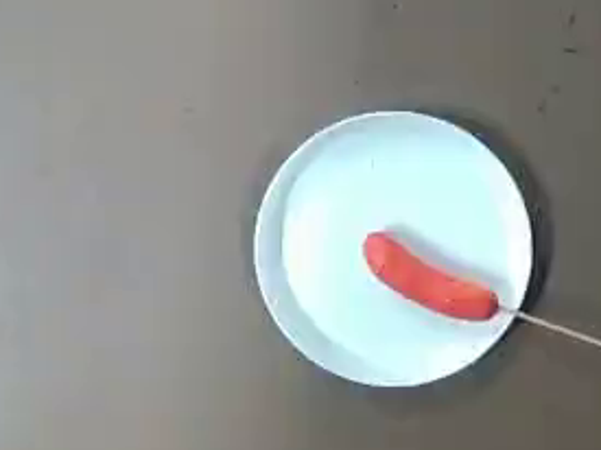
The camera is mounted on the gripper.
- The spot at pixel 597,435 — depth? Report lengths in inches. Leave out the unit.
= 22.4
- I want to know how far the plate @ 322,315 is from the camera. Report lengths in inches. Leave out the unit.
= 22.9
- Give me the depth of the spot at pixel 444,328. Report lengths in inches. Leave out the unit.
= 22.5
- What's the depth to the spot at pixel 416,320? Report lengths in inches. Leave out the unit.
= 22.6
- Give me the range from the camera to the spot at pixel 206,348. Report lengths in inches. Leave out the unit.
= 23.6
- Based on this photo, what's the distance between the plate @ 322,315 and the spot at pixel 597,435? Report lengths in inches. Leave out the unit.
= 8.2
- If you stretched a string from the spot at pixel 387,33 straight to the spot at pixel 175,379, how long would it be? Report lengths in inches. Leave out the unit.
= 11.0
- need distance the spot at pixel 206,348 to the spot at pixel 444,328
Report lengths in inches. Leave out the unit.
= 6.6
